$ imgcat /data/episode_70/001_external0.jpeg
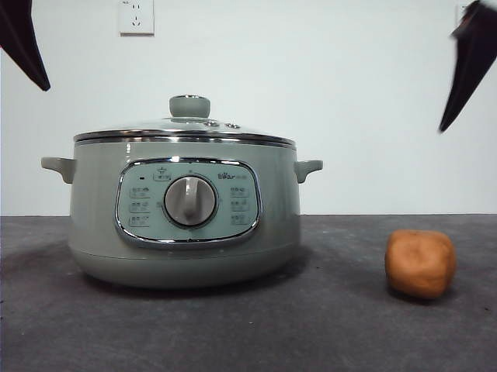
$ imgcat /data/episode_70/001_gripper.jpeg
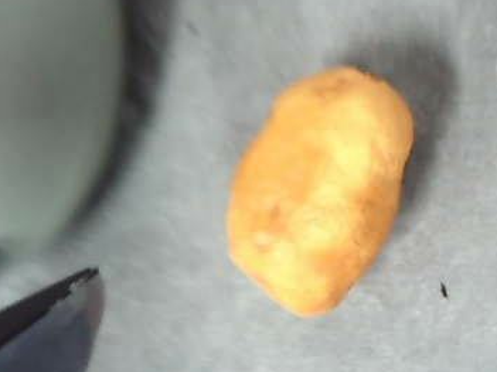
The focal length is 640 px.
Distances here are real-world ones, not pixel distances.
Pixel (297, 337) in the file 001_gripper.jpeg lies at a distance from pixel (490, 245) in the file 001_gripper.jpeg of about 97 mm.
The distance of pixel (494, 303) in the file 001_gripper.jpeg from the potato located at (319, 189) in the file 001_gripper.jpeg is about 84 mm.
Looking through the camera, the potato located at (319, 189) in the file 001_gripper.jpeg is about 214 mm away.
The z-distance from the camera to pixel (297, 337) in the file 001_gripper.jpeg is 285 mm.
